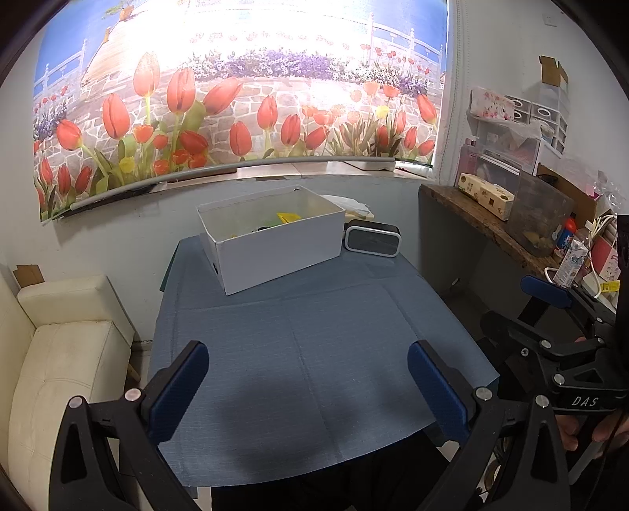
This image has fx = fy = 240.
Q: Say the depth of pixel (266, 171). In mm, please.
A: Estimated at 720 millimetres.
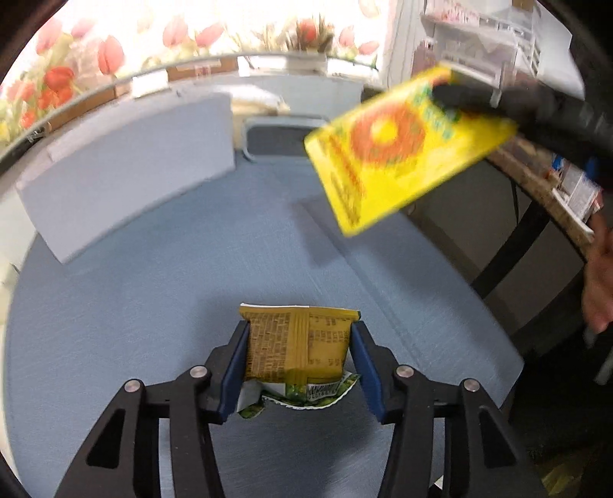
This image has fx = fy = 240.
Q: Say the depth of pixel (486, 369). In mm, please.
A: Estimated at 151 millimetres.
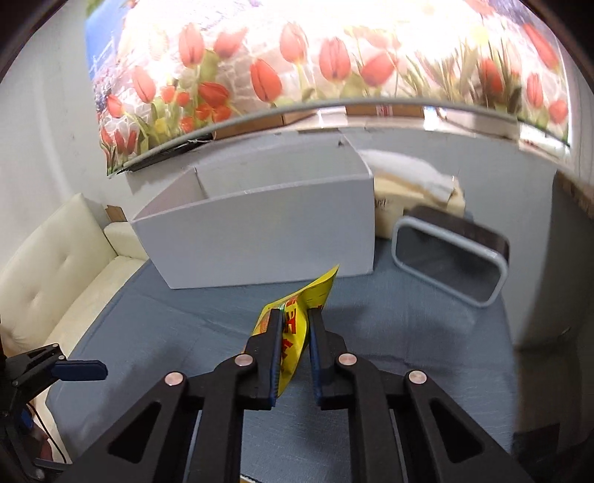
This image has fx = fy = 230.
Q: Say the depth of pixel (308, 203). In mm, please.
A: Estimated at 206 millimetres.
